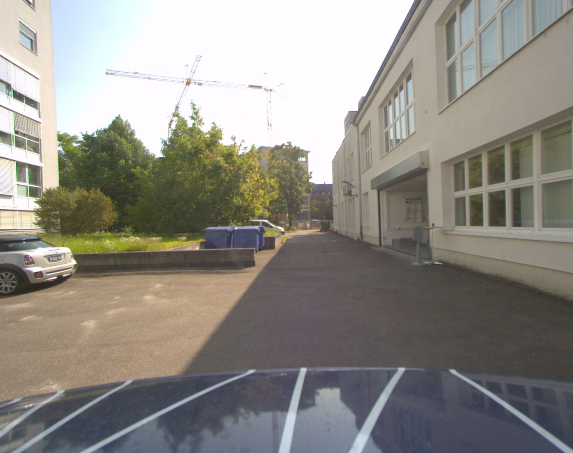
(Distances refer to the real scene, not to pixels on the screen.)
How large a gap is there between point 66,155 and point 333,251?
140 ft

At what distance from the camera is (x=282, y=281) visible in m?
7.90

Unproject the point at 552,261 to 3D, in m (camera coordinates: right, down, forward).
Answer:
(4.58, 0.60, 4.72)

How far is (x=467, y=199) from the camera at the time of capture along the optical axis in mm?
7716

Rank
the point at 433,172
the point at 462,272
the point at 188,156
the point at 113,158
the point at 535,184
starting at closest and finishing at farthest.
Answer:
the point at 535,184
the point at 462,272
the point at 433,172
the point at 188,156
the point at 113,158

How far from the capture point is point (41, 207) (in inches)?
708

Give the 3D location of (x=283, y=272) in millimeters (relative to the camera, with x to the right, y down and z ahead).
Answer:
(-54, 1427, 9114)

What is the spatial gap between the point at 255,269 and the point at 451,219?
6451 mm

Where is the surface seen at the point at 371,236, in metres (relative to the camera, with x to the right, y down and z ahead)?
(5.32, 0.62, 17.77)

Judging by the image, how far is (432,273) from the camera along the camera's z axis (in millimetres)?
7751

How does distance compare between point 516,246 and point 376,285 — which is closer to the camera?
point 516,246

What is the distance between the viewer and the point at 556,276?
4.65m

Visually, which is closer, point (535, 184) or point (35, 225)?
point (535, 184)

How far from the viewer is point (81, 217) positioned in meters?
17.7

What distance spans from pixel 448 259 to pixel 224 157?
44.1ft

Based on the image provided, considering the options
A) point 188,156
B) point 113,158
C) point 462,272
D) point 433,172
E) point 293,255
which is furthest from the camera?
point 113,158

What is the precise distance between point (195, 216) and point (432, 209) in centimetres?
1366

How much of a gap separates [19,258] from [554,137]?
1180 cm

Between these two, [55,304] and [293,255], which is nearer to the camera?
[55,304]

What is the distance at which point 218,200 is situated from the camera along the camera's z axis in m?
17.9

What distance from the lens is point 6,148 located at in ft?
61.4

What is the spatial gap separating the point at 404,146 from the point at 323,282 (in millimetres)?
7261

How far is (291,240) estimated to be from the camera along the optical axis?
85.3ft
